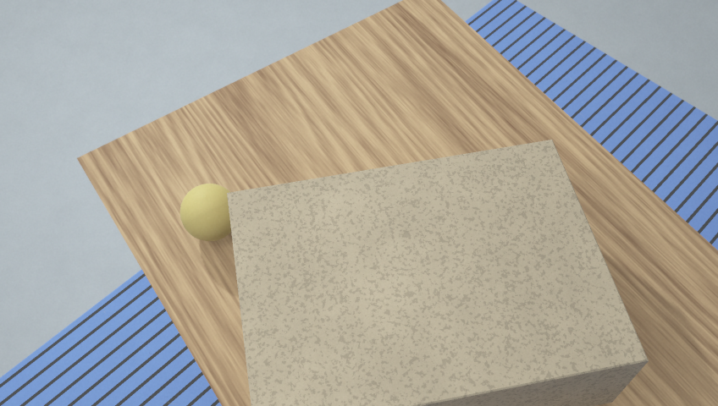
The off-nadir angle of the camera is 33°.
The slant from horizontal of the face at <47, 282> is 0°.
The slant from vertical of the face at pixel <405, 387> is 90°.
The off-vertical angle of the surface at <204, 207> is 66°.
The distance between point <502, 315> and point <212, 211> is 20 centimetres.
